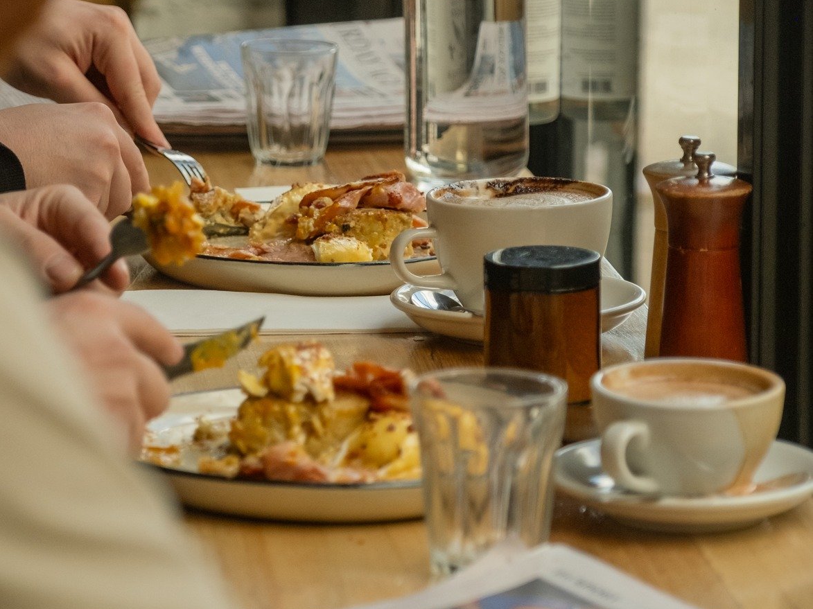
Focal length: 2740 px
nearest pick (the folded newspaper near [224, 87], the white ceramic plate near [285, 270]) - the white ceramic plate
